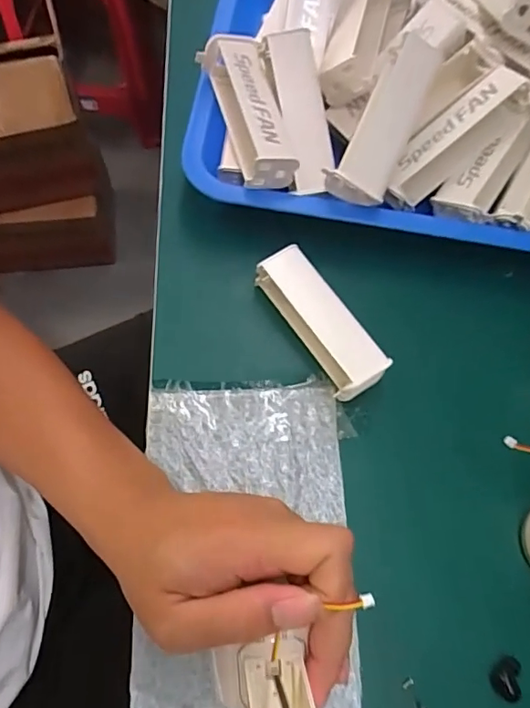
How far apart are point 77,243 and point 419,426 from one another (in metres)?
0.975

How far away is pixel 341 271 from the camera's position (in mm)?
375

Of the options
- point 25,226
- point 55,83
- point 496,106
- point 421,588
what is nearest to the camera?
point 421,588

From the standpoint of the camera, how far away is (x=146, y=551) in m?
0.220

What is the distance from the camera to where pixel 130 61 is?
3.719 ft

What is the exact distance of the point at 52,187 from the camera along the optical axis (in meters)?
1.013

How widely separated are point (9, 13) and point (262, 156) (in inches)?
43.57

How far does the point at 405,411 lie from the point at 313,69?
0.791 feet

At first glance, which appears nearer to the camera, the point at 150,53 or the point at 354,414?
the point at 354,414

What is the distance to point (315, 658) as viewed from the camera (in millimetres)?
214

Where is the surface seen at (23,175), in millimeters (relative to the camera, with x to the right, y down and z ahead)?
(-450, -328, 978)

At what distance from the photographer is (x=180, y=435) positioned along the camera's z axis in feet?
1.035

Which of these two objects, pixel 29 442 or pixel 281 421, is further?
pixel 281 421

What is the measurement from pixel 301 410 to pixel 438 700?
0.184 m

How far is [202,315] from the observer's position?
1.264 feet

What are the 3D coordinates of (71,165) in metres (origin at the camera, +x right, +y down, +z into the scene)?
(-0.361, -0.347, 0.984)

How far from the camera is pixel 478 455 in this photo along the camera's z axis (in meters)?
0.336

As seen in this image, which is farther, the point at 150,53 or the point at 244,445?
the point at 150,53

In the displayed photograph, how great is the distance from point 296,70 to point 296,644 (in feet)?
1.150

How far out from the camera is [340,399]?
0.327 m

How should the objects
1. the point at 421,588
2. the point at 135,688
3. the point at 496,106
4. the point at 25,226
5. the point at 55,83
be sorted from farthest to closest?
the point at 25,226, the point at 55,83, the point at 496,106, the point at 421,588, the point at 135,688

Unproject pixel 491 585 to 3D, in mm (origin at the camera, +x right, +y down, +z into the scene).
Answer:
(140, 143, 307)

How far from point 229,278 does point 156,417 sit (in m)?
0.121
